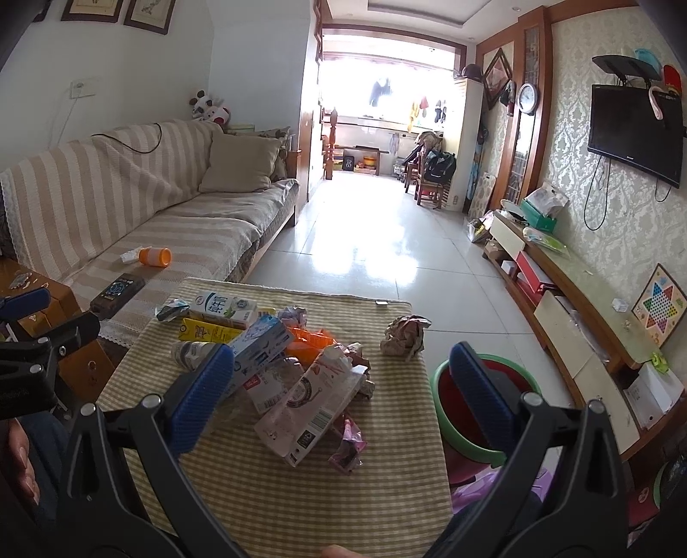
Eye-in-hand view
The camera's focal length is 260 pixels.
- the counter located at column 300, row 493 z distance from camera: 23 cm
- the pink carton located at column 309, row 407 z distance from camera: 29 cm
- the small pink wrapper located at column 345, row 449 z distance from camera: 22 cm
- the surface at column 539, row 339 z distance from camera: 109 cm
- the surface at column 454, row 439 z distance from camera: 31 cm
